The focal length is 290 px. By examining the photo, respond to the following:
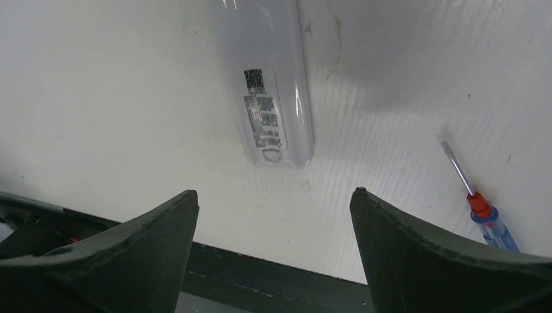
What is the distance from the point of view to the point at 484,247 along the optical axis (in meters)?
0.076

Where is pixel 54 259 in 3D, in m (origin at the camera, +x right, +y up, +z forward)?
(-0.048, -0.022, 0.062)

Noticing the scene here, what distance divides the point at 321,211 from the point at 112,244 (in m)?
0.183

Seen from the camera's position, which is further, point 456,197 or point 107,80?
point 107,80

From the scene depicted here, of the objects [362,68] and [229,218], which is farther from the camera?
[229,218]

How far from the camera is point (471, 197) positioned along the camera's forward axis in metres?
0.185

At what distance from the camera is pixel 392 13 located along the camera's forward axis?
14.5 centimetres

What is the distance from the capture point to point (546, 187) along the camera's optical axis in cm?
17.4

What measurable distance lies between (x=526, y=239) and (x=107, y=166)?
1.177 ft

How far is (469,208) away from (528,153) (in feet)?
0.167

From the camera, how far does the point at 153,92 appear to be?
8.53 inches

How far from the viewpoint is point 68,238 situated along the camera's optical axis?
407 mm

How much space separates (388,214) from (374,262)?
0.91 inches

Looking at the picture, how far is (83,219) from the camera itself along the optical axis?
369 millimetres

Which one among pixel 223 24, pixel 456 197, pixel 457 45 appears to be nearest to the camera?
pixel 457 45

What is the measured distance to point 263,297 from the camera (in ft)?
1.171

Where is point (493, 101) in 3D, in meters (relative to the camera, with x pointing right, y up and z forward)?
(0.117, 0.029, 0.155)

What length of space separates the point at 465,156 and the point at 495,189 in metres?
0.033

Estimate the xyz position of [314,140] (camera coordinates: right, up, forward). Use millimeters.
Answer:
(26, 11, 201)

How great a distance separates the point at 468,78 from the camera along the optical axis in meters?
0.152

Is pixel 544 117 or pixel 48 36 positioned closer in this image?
pixel 544 117

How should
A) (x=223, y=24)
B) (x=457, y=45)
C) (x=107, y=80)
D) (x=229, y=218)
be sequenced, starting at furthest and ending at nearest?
(x=229, y=218)
(x=107, y=80)
(x=223, y=24)
(x=457, y=45)

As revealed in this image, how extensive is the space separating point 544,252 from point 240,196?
230 millimetres
